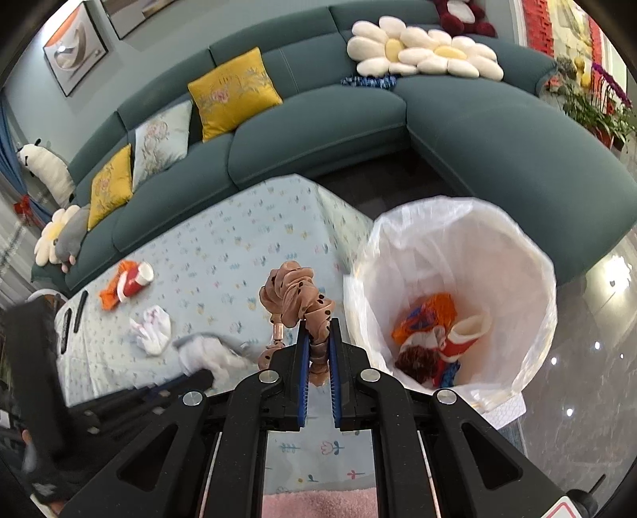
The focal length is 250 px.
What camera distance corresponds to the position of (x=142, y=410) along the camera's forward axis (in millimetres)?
101

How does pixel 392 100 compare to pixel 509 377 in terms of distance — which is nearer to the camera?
pixel 509 377

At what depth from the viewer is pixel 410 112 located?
0.706m

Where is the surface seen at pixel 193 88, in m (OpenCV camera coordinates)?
(-0.670, -0.949, 0.917)

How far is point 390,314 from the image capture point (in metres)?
0.398

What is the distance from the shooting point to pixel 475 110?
1.713ft

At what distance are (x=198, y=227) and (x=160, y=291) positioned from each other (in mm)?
162

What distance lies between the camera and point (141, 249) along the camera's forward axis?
1.758 feet

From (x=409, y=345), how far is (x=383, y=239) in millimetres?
227

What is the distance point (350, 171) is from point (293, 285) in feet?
3.737

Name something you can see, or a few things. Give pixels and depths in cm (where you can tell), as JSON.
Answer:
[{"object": "orange wrapper", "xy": [430, 315], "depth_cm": 40.8}, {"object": "brown spotted crumpled wrapper", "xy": [297, 293], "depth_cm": 11.3}, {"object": "teal corner sofa", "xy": [319, 116], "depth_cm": 77.0}, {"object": "white-lined bin", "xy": [530, 255], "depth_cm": 22.0}, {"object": "pink rug", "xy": [319, 502]}]

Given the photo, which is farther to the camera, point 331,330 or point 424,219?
point 424,219

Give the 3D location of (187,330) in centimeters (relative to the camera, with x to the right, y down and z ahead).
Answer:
(-20.5, 9.7, 33.6)

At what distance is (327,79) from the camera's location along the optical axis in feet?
3.253

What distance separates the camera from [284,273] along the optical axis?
5.15 inches

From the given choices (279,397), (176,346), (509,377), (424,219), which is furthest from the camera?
(176,346)

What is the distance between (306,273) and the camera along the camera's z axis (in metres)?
0.128

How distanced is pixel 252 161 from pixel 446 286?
28.85 inches
